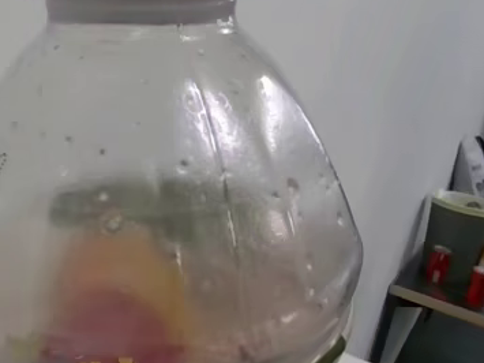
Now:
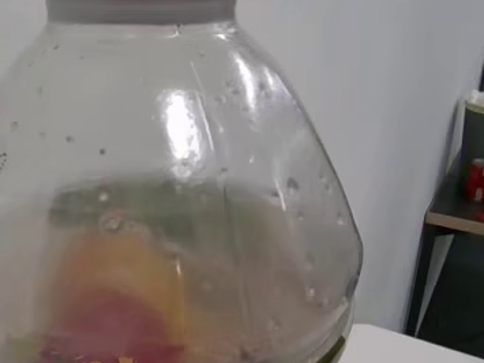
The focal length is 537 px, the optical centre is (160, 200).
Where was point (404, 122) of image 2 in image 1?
[378, 196]
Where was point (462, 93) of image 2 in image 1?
[430, 190]
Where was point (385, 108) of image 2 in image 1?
[365, 180]
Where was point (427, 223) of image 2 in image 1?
[390, 293]
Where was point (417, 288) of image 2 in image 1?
[376, 352]
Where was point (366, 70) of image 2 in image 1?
[354, 148]
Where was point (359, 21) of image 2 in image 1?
[353, 113]
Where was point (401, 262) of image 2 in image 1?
[365, 319]
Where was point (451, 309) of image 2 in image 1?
out of view
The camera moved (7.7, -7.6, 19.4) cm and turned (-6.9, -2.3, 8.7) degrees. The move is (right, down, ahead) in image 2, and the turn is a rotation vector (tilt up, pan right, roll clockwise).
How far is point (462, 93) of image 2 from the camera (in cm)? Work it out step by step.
In image 1: (430, 190)
Lens distortion: small
Corrected for the turn = (430, 190) rotated by (6.9, 2.3, -8.7) degrees = (452, 80)
Disparity in y = 80 - 93 = -13 px
Pixels from centre = 80 - 200 = -120 px
Depth = (focal length · move down - pixels from centre · move ahead) / disparity = (537 · (-7.6) - (-120) · 19.4) / (-13) = (-4081.2 - (-2328)) / (-13) = -1753.2 / (-13) = 134.9 cm
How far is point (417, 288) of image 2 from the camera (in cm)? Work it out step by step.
In image 1: (376, 352)
Lens distortion: small
Corrected for the turn = (376, 352) rotated by (6.9, 2.3, -8.7) degrees = (412, 251)
Disparity in y = 251 - 288 = -37 px
Pixels from centre = 251 - 200 = 51 px
Depth = (focal length · move down - pixels from centre · move ahead) / disparity = (537 · (-7.6) - 51 · 19.4) / (-37) = (-4081.2 - 989.4) / (-37) = -5070.6 / (-37) = 137.0 cm
